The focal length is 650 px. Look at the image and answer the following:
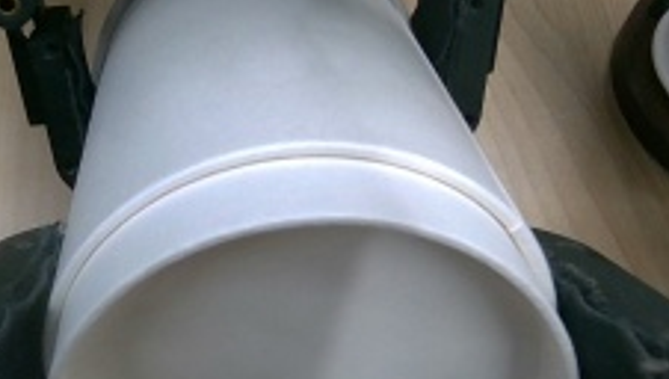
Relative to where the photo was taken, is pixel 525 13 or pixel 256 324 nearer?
pixel 256 324

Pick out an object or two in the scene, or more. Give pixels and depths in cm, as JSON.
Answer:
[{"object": "cup", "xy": [300, 368], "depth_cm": 7.6}]

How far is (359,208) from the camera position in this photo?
64 mm

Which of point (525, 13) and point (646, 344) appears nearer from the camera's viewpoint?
point (646, 344)

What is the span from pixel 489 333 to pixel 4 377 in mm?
55

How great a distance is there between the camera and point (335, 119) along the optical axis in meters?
0.074

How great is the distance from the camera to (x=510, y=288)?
0.074 m

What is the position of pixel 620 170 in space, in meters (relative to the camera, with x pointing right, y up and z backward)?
(0.091, 0.006, -0.228)

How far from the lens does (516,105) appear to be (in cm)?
23.9

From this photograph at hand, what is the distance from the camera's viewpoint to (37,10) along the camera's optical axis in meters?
0.123

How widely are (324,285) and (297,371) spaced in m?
0.012

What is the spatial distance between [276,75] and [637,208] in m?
0.174

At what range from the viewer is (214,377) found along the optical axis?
2.95 inches

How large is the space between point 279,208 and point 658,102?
20.0 centimetres

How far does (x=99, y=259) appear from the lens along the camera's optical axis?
6.7cm

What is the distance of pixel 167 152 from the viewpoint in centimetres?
7.2

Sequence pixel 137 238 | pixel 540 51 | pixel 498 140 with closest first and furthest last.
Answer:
pixel 137 238
pixel 498 140
pixel 540 51

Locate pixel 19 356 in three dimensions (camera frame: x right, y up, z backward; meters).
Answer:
(-0.036, -0.019, -0.068)
